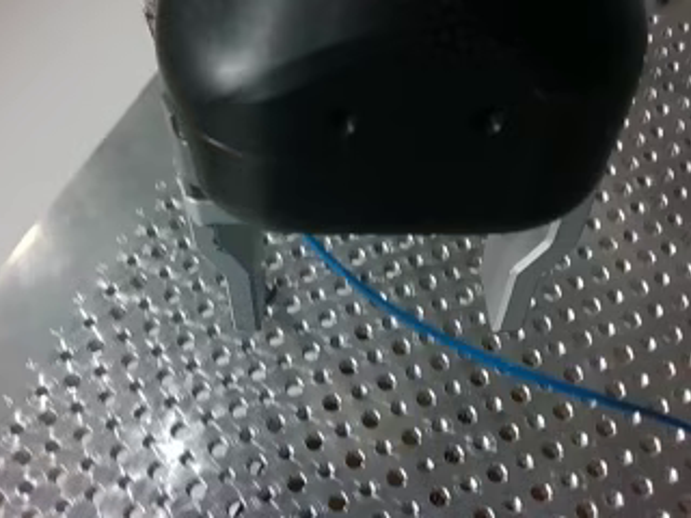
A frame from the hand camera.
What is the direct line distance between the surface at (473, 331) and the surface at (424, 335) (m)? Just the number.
0.025
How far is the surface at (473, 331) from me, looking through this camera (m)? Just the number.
0.330
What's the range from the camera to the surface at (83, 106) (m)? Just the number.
0.415
